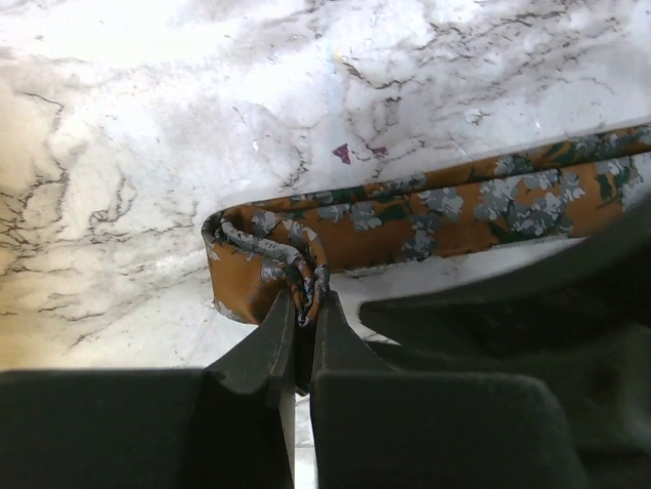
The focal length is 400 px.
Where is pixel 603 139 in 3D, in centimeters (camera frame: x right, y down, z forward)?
(13.0, -4.9, 18.5)

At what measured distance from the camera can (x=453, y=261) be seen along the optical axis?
0.678 ft

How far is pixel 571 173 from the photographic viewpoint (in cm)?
18.0

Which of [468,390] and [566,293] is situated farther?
[566,293]

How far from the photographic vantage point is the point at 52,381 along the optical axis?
0.111 feet

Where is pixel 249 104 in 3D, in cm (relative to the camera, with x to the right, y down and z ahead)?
(-3.2, -6.0, 17.1)

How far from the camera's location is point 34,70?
0.159 m

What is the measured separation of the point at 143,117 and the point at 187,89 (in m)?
0.022

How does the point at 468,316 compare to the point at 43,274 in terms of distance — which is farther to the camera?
the point at 43,274

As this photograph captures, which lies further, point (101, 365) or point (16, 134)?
point (101, 365)

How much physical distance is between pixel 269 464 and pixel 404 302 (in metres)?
0.105

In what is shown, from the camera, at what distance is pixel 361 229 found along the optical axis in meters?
0.182

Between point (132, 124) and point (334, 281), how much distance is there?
115mm

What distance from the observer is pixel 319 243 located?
0.152 metres

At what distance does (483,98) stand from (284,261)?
11.7cm

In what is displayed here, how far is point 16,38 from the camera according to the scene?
6.09 inches

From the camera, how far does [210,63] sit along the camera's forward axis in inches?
6.47

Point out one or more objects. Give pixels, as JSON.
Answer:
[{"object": "rust-orange tie", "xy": [460, 208]}]
